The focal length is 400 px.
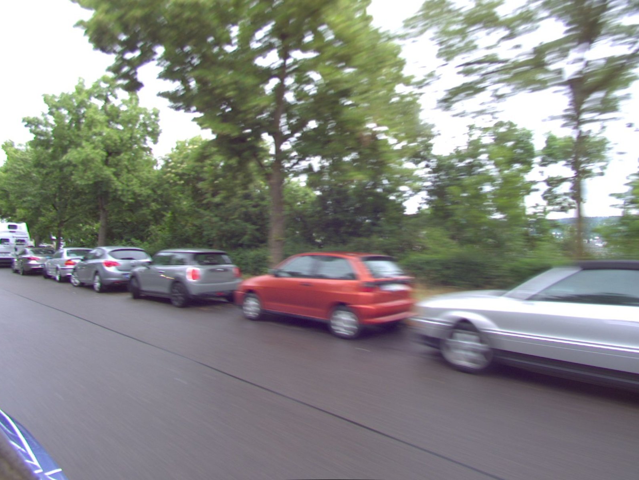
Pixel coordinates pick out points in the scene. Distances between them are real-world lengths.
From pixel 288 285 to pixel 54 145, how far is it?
18.8 metres

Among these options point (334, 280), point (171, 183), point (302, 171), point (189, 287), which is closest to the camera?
point (334, 280)

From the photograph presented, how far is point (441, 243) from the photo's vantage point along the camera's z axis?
1288 centimetres

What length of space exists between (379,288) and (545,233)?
12.5 metres

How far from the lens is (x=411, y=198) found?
17206mm

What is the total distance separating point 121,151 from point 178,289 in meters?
13.9

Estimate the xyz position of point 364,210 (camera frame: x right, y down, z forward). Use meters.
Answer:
(1.94, -1.24, 16.92)

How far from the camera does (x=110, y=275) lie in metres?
12.9

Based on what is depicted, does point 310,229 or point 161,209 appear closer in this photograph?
point 310,229

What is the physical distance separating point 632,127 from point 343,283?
6.04 m

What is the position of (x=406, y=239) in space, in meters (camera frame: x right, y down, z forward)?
(3.30, -0.02, 14.92)

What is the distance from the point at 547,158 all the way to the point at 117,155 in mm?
22728

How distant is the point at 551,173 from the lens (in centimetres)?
1852

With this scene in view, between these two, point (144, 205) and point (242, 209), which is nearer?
point (242, 209)

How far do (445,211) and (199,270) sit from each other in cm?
1100

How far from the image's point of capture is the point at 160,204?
24.5m

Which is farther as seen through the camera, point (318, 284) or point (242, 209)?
point (242, 209)

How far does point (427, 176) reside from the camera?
15.2 meters

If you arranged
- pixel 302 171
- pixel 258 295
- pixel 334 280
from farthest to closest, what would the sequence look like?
pixel 302 171, pixel 258 295, pixel 334 280

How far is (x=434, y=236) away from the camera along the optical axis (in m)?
13.2

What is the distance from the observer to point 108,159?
1961 centimetres

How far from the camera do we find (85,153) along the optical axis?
57.6 feet

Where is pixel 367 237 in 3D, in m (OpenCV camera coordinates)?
(2.09, -0.09, 17.19)
